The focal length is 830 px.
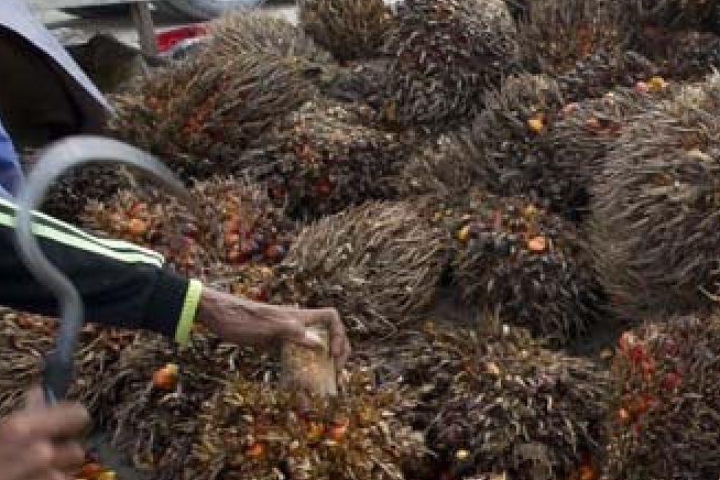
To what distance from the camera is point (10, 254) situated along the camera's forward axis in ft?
5.19

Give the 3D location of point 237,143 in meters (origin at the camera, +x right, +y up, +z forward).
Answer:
(-0.39, 0.31, 2.73)

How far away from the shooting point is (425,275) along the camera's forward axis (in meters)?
2.13

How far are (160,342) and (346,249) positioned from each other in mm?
489

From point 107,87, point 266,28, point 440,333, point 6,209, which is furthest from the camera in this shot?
point 107,87

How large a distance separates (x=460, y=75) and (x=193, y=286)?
1.33 meters

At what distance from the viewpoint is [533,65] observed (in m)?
2.72

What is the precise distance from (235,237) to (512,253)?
73cm

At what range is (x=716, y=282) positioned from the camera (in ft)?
5.90

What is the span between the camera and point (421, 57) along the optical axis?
265 centimetres

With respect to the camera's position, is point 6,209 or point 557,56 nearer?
point 6,209

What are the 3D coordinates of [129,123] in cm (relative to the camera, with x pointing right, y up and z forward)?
(-74, 38, 275)

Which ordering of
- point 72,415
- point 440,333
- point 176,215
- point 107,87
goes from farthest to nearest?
point 107,87 > point 176,215 > point 440,333 > point 72,415

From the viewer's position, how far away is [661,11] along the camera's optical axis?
2.47 metres

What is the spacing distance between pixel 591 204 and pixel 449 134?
58 centimetres

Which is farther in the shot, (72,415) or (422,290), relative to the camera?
(422,290)

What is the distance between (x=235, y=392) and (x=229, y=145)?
4.16 ft

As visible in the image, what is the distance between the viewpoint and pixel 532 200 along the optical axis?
2222 mm

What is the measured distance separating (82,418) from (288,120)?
1.67 m

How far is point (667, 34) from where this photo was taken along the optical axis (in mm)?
2484

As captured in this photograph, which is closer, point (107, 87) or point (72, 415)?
point (72, 415)

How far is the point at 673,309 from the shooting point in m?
1.90

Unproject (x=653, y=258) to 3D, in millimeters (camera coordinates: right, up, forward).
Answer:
(672, -42, 1865)
